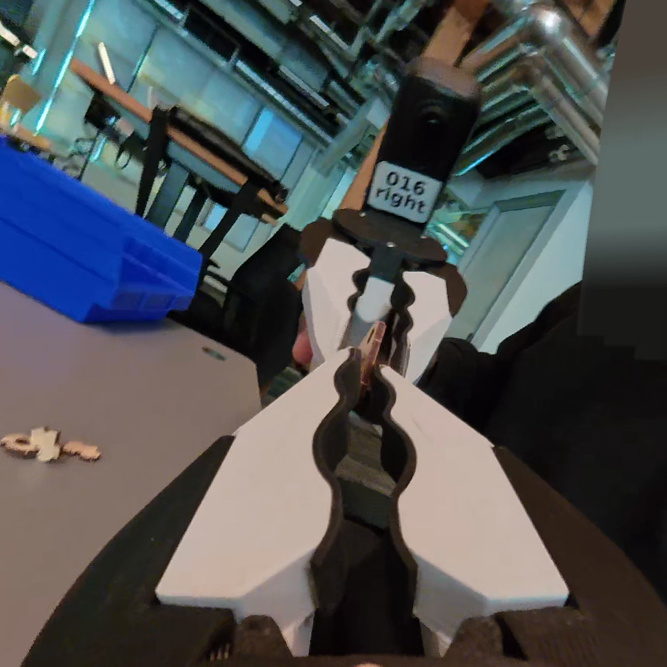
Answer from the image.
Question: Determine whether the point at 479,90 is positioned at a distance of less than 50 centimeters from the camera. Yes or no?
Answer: yes

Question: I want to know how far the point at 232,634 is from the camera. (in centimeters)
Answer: 5.6 centimeters

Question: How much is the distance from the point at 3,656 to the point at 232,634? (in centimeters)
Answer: 12.3 centimeters

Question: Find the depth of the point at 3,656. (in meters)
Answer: 0.126 meters

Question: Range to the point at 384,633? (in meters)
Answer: 0.199 meters

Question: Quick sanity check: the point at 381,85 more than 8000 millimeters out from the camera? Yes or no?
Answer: no

